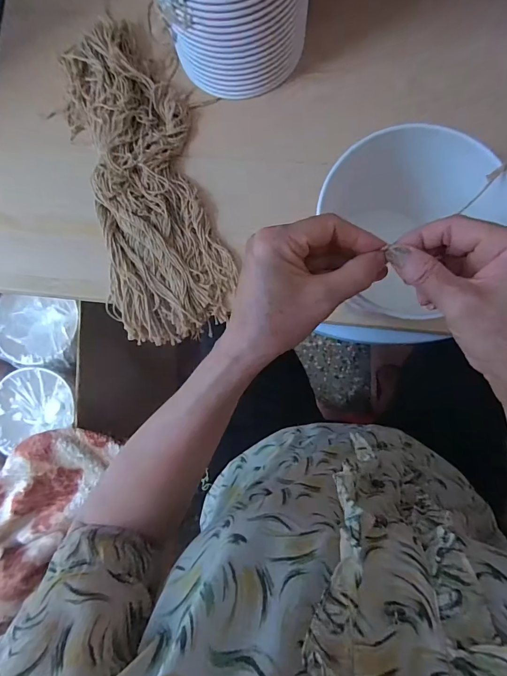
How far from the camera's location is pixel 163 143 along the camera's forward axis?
0.47 meters

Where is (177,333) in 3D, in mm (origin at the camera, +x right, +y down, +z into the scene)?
(-94, -6, 458)

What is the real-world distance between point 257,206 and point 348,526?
37.6 centimetres

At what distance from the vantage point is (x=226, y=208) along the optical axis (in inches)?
18.49

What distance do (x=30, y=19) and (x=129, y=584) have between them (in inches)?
28.16

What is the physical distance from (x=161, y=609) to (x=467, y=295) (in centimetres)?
27.6

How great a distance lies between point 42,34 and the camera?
1.706 feet

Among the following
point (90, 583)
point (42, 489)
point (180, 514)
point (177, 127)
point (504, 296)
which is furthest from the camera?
point (42, 489)

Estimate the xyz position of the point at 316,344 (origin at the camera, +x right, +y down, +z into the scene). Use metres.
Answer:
(0.186, 0.019, 1.097)

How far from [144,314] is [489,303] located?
13.96 inches

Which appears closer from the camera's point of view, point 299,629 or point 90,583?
point 299,629

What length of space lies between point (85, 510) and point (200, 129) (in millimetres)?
456

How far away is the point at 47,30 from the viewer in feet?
1.71

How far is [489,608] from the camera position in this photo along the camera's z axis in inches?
8.28

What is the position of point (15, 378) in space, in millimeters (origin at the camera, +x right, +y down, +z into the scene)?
(-444, 76, 693)

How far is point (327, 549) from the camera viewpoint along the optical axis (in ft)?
0.76

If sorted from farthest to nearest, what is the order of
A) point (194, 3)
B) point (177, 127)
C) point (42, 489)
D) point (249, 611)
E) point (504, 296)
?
point (42, 489)
point (177, 127)
point (194, 3)
point (504, 296)
point (249, 611)

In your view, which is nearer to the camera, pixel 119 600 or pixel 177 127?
pixel 119 600

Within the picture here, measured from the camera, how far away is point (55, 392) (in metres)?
0.68

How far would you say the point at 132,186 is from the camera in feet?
1.50

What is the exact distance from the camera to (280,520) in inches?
9.98

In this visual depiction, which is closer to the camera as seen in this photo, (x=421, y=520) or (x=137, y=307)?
(x=421, y=520)

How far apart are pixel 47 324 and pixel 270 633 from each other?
64.3 centimetres
